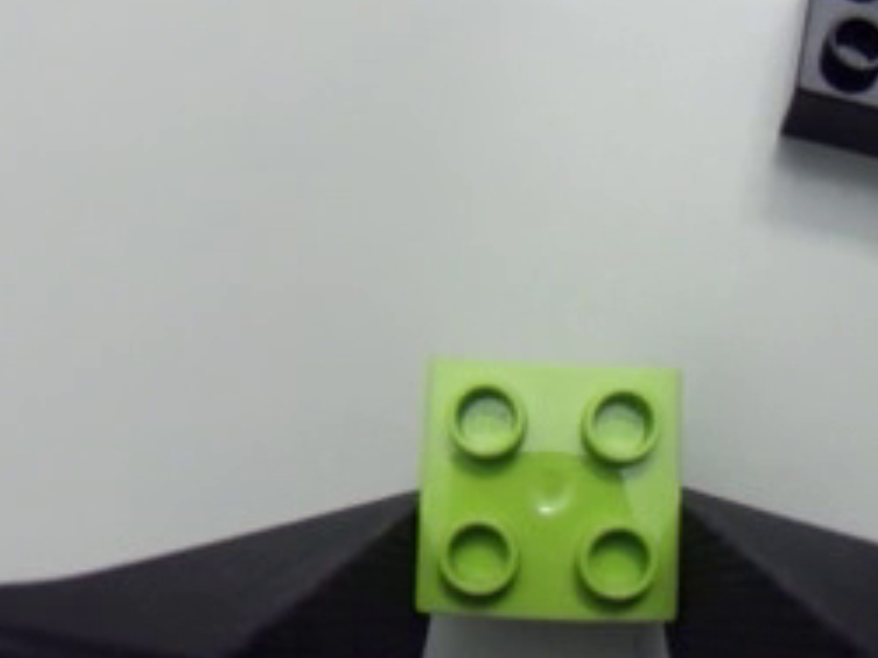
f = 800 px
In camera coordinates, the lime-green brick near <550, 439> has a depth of 9cm.
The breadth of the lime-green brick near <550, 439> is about 3cm.
